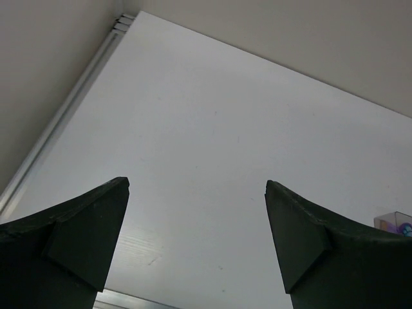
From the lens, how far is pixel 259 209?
55.6 cm

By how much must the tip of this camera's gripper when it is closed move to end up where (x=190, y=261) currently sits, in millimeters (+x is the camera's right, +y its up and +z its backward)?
(-24, -181, -328)

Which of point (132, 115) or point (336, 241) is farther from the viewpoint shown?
point (132, 115)

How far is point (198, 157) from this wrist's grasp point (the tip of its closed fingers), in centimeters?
42.6

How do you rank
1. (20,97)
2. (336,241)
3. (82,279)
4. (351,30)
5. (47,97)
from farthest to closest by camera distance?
(351,30), (47,97), (20,97), (82,279), (336,241)

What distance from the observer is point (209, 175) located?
56.2cm

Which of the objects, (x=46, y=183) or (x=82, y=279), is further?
(x=46, y=183)

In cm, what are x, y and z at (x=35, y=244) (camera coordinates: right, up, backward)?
(-4.8, -2.4, -7.0)

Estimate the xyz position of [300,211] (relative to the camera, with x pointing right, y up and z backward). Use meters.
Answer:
(0.036, -0.020, -0.095)

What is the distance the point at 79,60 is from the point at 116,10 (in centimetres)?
22.1

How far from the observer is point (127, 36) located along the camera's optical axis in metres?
0.679

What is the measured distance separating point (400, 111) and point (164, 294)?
890 mm

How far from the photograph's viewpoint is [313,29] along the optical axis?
658mm

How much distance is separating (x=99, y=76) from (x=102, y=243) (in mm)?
580

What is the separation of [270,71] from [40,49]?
583mm

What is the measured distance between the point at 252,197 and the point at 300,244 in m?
0.478

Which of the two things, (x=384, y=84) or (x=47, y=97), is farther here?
(x=384, y=84)

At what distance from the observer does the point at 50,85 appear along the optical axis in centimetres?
53.1

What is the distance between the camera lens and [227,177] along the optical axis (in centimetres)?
57.0

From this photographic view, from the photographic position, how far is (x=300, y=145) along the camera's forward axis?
0.661m

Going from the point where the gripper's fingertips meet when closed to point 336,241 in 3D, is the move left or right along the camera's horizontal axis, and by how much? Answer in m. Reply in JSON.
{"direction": "right", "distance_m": 0.043}

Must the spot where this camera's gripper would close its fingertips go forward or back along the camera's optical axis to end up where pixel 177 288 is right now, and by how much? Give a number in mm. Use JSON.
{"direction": "forward", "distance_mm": 304}

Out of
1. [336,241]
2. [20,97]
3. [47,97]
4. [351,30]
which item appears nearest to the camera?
[336,241]

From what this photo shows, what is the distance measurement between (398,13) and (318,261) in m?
0.740

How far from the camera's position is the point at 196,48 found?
0.722 metres

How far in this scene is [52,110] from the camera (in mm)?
564

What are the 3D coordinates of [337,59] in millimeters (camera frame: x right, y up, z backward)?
(375, 279, -713)
